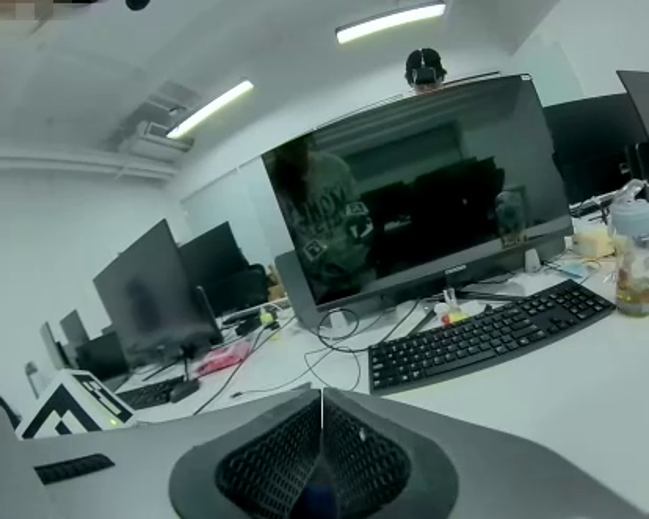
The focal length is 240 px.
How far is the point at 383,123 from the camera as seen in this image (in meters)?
0.42

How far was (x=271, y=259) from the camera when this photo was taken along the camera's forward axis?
3228 millimetres

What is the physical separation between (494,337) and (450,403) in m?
0.14

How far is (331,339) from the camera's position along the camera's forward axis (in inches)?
22.93

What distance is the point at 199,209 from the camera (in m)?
3.33

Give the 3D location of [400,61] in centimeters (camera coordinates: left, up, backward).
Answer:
(-95.3, 250.8, -247.5)

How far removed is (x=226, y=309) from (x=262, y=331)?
359 millimetres

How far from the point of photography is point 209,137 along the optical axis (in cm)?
311.1

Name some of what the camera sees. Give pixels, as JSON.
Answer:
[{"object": "bottle", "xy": [635, 261]}]

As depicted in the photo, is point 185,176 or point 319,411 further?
point 185,176

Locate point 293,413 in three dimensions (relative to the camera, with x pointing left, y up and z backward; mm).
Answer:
(12, -59, -81)

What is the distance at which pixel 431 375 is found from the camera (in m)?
0.31

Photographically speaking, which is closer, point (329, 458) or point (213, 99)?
point (329, 458)

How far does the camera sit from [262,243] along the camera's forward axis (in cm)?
321.7

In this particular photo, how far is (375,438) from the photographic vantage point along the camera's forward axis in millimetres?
66

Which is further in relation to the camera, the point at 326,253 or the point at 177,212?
the point at 177,212

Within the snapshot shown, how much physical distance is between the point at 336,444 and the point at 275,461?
0.03 m

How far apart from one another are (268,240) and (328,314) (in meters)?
2.69
